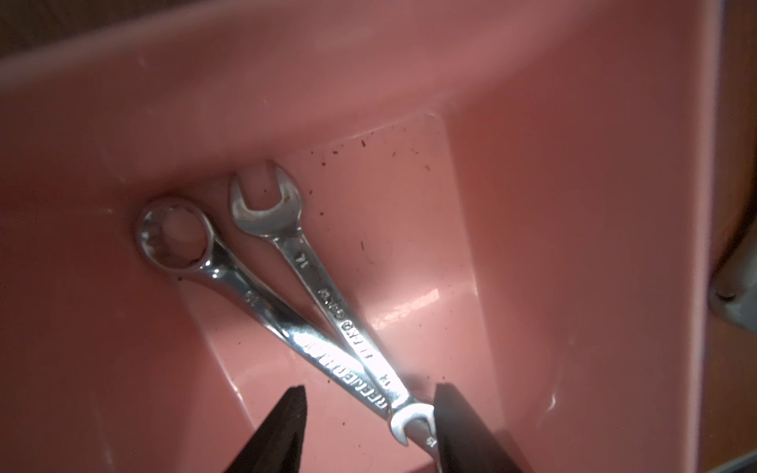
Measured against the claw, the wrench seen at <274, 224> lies left.
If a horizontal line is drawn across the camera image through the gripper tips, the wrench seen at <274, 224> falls above it.
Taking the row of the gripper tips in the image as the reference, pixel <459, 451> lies below it.
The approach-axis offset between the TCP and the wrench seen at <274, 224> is 5cm.
